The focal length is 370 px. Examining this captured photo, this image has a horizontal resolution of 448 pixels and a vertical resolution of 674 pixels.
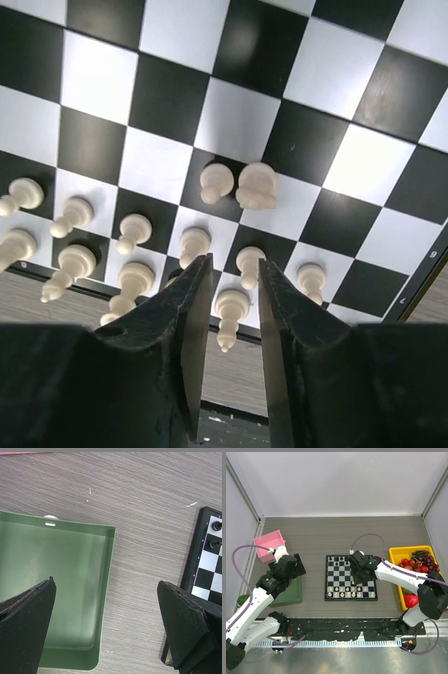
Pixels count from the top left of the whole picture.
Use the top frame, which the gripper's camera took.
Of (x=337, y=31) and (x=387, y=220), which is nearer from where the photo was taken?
(x=337, y=31)

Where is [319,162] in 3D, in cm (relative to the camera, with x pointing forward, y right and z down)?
(16.5, 4.4, -2.8)

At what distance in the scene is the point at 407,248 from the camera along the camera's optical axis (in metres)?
0.18

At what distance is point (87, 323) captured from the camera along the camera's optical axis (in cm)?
25.5

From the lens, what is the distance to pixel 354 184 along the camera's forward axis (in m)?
0.17

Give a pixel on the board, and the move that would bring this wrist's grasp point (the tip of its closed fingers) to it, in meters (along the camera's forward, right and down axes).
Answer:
(365, 163), offset (0.013, 0.060, -0.045)

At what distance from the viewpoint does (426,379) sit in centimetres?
3.1

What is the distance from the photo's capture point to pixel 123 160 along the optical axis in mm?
177

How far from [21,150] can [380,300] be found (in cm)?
20.2

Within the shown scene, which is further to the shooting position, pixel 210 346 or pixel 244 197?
pixel 210 346

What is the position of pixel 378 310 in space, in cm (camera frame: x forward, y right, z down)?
(20.1, 8.7, 4.8)

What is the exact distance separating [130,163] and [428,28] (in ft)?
0.45

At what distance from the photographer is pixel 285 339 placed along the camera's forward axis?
70 millimetres

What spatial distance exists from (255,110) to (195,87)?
0.090ft

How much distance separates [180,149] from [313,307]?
105 millimetres

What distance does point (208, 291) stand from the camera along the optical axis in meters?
0.15

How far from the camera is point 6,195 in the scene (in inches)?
7.65
